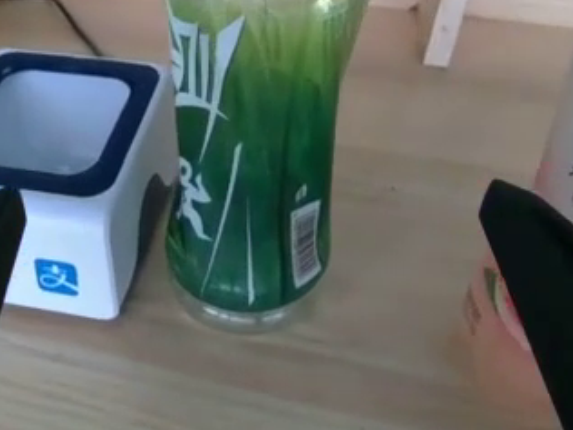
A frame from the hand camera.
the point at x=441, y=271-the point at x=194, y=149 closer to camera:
point at x=194, y=149
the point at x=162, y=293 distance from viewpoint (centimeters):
26.6
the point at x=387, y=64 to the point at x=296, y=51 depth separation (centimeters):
28.9
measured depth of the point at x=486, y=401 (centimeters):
24.4
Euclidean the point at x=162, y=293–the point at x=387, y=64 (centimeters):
27.7
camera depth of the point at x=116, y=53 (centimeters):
44.9
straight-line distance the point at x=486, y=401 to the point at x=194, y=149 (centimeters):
15.3
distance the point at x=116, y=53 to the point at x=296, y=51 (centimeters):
31.9
